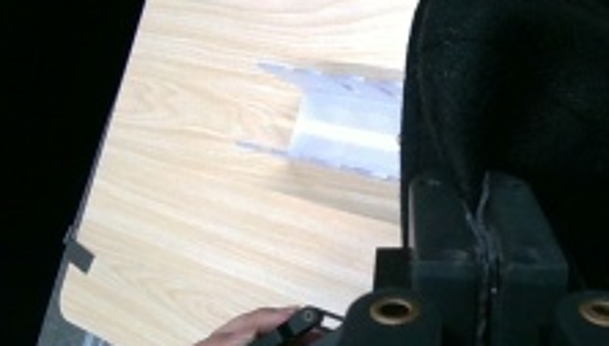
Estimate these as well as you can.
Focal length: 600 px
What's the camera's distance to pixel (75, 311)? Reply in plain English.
The range from the camera to pixel (75, 311) is 67.3 cm.
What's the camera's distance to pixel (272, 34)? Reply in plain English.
The range from the camera to pixel (272, 34) is 57.2 cm.
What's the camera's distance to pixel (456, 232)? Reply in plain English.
The range from the camera to pixel (456, 232) is 9.0 cm.
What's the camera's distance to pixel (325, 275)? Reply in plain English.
The range from the camera to pixel (325, 275) is 49.4 cm.
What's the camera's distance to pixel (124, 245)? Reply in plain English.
The range from the camera to pixel (124, 245) is 64.4 cm.
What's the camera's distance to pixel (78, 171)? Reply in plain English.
The range from the camera to pixel (78, 171) is 140.5 cm.
